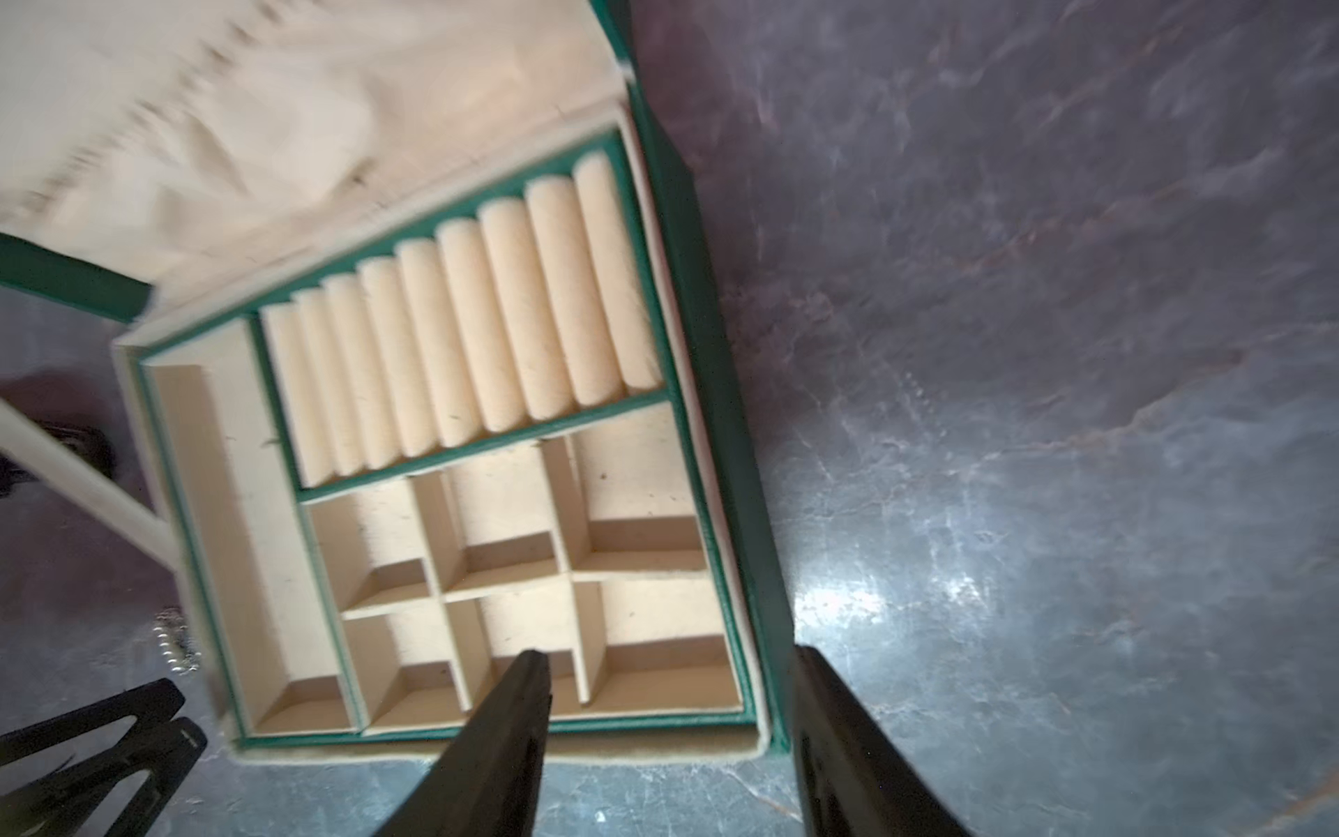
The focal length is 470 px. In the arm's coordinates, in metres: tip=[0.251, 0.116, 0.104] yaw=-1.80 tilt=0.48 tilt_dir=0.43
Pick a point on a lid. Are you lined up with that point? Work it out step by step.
Lid: at (332, 102)
Where the gripper would land: (704, 594)
Error right in the picture: about -0.101 m
Error up in the picture: about 0.125 m
Picture right, in the arm's axes = (cos(yaw), sin(yaw)) = (cos(-1.80), sin(-1.80)) = (-0.227, -0.974)
Picture up, in the arm's axes = (-sin(yaw), cos(yaw)) = (0.974, -0.227)
Move = error right * picture right + error up * picture up = -0.101 * (-0.227, -0.974) + 0.125 * (0.974, -0.227) = (0.145, 0.070) m
Target = tip + move = (0.251, 0.116) + (0.145, 0.070) = (0.396, 0.186) m
Length of the move = sqrt(0.145^2 + 0.070^2) = 0.161 m
Lined up (within 0.02 m)? 0.161 >= 0.02, so no
